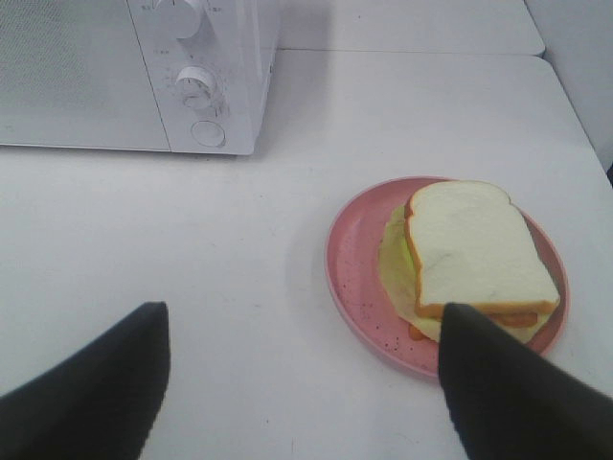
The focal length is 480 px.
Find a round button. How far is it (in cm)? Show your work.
Position in the image: (209, 134)
Edges: (192, 133), (224, 133)
Span in the image = 224 - 192 = 32 px
Real span ≈ 3.5 cm
Distance from the camera = focal length * real span / span in the image = 480 * 3.5 / 32 = 52.5 cm
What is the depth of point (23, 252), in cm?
46.9
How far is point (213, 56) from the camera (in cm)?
43.8
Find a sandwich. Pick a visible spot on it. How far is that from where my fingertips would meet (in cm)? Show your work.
Where the fingertips would meet: at (306, 336), depth ≈ 12.0 cm
Sandwich: at (456, 244), depth ≈ 40.4 cm
Ahead = object depth - fingertip depth = 40.4 - 12.0 = 28.4 cm
Right of the fingertips ≈ 12.6 cm
Down from the fingertips ≈ -0.4 cm
Total distance = sqrt(ahead^2 + right^2 + down^2) = sqrt(28.4^2 + 12.6^2 + (-0.4)^2) = 31.1 cm
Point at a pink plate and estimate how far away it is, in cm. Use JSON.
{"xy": [365, 306], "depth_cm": 42.4}
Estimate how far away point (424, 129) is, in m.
0.584
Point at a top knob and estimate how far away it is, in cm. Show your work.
Position in the image: (182, 16)
Edges: (162, 19), (202, 19)
Span in the image = 202 - 162 = 40 px
Real span ≈ 3.3 cm
Distance from the camera = focal length * real span / span in the image = 480 * 3.3 / 40 = 39.6 cm
